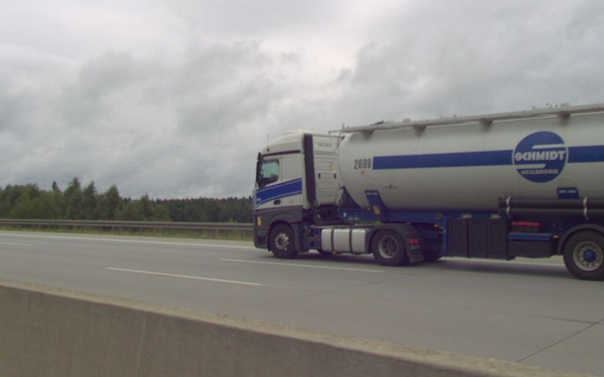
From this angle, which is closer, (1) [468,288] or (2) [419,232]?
(1) [468,288]

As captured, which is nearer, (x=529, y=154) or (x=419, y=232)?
(x=529, y=154)

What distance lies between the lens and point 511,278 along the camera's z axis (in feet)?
47.0

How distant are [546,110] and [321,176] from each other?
6589 mm

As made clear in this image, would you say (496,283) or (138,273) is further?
(138,273)

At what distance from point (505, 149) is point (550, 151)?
3.37ft

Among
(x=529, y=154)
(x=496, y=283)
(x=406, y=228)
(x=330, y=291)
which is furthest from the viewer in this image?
(x=406, y=228)

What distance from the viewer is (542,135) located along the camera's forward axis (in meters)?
14.3

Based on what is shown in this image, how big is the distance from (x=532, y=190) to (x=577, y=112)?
1.92 metres

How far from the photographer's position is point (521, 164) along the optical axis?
14486 millimetres

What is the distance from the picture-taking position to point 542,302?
10.8m

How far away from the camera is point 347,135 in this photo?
700 inches

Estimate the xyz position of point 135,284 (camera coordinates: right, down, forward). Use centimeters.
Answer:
(-371, 207, 1428)

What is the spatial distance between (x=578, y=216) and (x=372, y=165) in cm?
593

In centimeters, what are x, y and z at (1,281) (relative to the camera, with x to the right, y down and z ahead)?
(-707, 214, 1515)

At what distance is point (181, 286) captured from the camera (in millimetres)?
13859

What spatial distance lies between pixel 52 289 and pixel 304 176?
7.85m

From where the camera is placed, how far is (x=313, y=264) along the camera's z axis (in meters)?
18.3

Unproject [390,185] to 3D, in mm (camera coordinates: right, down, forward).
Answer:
(2606, -75, 18963)

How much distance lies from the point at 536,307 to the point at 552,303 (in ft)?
2.03

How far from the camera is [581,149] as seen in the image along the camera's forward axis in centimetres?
1367

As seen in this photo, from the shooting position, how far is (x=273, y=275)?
1542 centimetres

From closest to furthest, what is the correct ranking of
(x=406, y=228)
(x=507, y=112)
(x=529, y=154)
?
1. (x=529, y=154)
2. (x=507, y=112)
3. (x=406, y=228)
